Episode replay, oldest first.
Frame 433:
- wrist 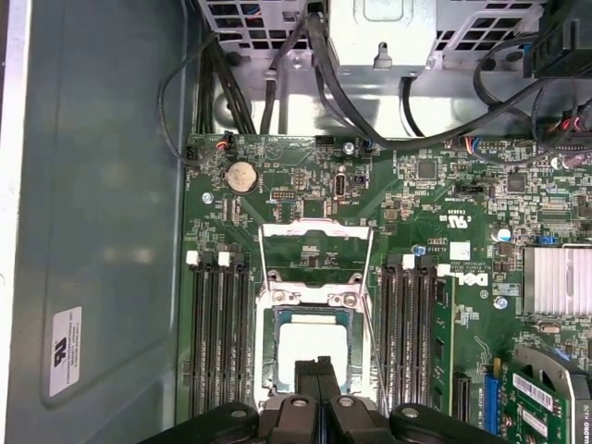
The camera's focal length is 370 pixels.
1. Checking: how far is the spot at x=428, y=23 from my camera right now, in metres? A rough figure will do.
0.16 metres.
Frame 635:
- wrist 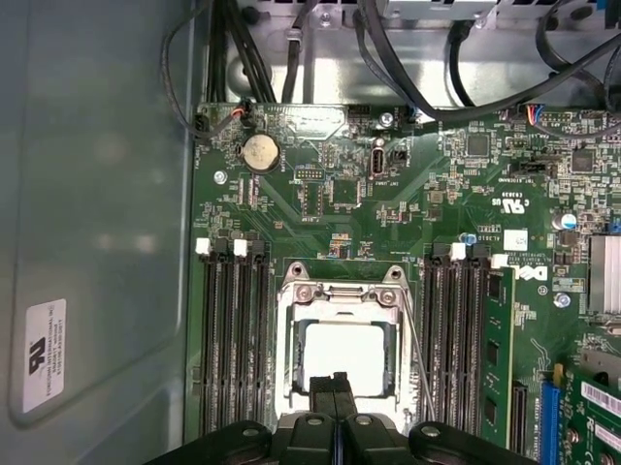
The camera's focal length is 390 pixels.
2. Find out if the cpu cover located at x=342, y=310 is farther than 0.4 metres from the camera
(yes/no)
No.
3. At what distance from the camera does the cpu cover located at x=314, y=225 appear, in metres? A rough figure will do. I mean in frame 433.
0.24 metres.
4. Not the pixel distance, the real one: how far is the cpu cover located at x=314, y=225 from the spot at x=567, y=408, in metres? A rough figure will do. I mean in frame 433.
0.16 metres.
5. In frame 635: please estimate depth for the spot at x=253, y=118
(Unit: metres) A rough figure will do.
0.22 metres.
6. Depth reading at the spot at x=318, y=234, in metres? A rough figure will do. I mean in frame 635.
0.22 metres.
